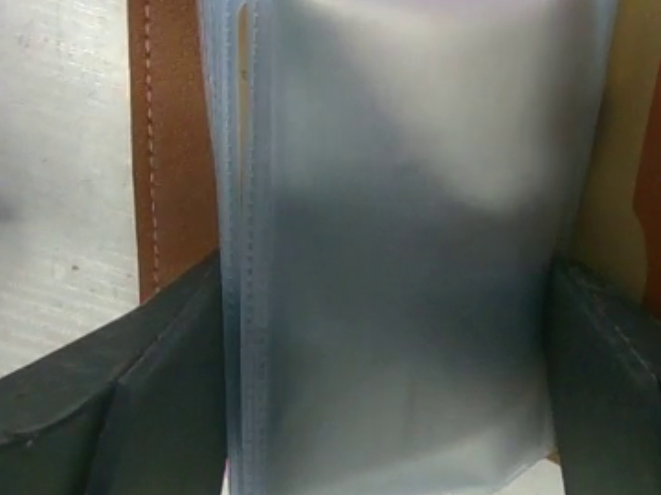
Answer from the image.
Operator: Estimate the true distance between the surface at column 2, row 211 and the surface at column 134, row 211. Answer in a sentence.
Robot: The surface at column 2, row 211 and the surface at column 134, row 211 sit about 2.6 centimetres from each other.
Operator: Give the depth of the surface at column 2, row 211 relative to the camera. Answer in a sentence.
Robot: Along the camera's viewing axis, the surface at column 2, row 211 is 15.8 centimetres out.
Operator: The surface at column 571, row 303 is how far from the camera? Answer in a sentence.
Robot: Looking through the camera, the surface at column 571, row 303 is about 12.0 centimetres away.
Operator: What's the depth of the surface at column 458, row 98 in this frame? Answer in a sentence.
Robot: From the lens, the surface at column 458, row 98 is about 11.7 centimetres away.
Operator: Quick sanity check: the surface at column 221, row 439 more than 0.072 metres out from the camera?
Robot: Yes
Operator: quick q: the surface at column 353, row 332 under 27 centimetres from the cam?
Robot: Yes
